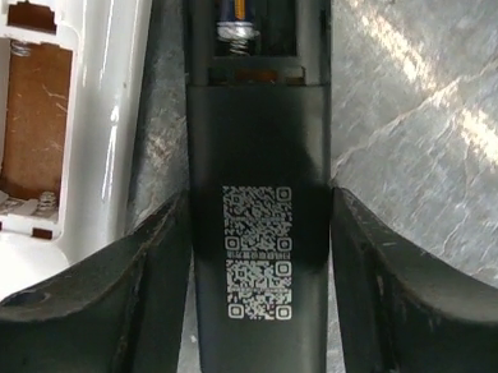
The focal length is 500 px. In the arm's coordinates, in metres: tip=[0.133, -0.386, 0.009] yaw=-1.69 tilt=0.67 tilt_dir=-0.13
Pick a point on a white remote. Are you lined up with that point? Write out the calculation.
White remote: at (45, 124)
Spot straight below the gripper: (260, 204)
Gap right in the image ≈ -0.057 m
Gap up in the image ≈ 0.025 m
Image right, in the arm's axes = (cos(yaw), sin(yaw)) = (cos(-1.69), sin(-1.69)) = (-0.119, -0.993)
Image up, in the arm's axes = (-sin(yaw), cos(yaw)) = (0.993, -0.119)
Move = gap right * image right + gap up * image up = -0.057 * (-0.119, -0.993) + 0.025 * (0.993, -0.119) = (0.032, 0.054) m
Goal = tip + move = (0.133, -0.386) + (0.032, 0.054) = (0.165, -0.332) m
Length of the move = sqrt(0.032^2 + 0.054^2) = 0.063 m
Lined up (within 0.02 m)? 0.063 >= 0.02, so no
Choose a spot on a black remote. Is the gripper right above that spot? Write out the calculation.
Black remote: at (258, 132)
Spot straight below the gripper: (260, 204)
Gap right in the image ≈ -0.001 m
Gap up in the image ≈ 0.023 m
Image right, in the arm's axes = (cos(yaw), sin(yaw)) = (cos(-1.69), sin(-1.69)) = (-0.119, -0.993)
Image up, in the arm's axes = (-sin(yaw), cos(yaw)) = (0.993, -0.119)
Move = gap right * image right + gap up * image up = -0.001 * (-0.119, -0.993) + 0.023 * (0.993, -0.119) = (0.023, -0.002) m
Goal = tip + move = (0.133, -0.386) + (0.023, -0.002) = (0.156, -0.388) m
Length of the move = sqrt(0.023^2 + (-0.002)^2) = 0.023 m
Lined up (within 0.02 m)? 0.023 >= 0.02, so no
